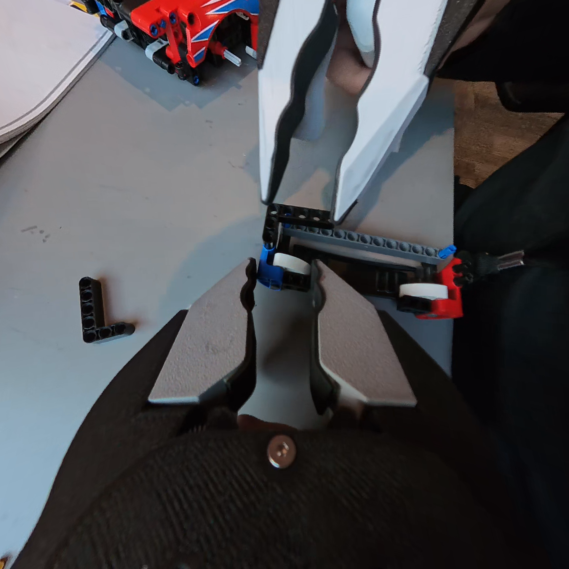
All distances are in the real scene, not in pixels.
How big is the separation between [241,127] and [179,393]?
19.7 cm

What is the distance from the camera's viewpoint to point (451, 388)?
66 mm

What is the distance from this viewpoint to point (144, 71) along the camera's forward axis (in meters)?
0.196

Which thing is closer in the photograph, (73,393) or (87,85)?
(73,393)

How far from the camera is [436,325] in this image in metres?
0.157

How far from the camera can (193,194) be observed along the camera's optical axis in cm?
17.0

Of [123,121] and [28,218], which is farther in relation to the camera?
[123,121]

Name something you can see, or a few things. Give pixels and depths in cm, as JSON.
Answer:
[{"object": "grey table", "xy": [138, 185], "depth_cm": 16.8}]

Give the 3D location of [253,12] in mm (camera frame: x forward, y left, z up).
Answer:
(175, 22, 199)

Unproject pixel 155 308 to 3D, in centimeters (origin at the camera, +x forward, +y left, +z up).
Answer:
(14.6, 7.9, -1.5)

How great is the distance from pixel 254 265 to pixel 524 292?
0.468ft

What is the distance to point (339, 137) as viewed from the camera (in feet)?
0.635

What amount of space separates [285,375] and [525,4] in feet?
0.939

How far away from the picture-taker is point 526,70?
0.196 meters

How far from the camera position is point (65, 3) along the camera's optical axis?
0.681 ft

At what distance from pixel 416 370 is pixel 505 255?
0.113m

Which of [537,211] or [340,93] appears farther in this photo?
[340,93]

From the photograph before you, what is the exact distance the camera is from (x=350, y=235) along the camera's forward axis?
0.146m
